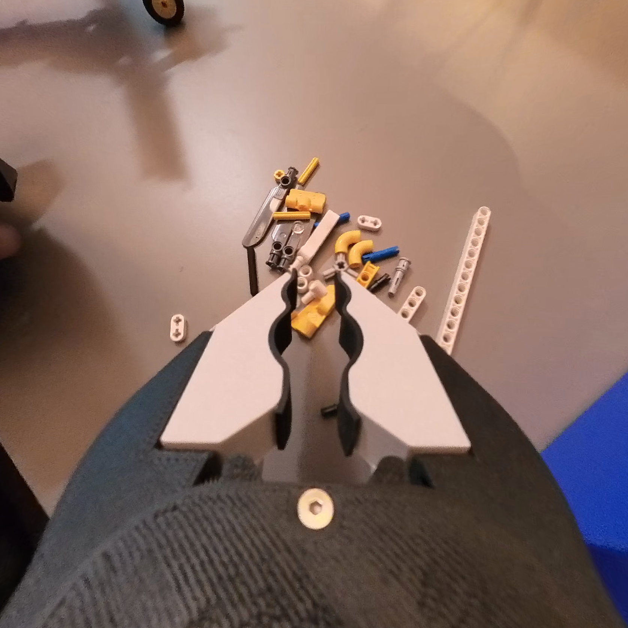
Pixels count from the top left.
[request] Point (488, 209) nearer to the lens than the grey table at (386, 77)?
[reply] yes
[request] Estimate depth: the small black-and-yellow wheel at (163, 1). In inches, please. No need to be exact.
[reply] 9
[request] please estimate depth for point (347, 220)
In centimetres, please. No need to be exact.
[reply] 19
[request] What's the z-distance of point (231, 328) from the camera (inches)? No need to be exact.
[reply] 4
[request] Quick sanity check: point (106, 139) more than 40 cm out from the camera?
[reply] no
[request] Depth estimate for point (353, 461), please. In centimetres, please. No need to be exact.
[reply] 16
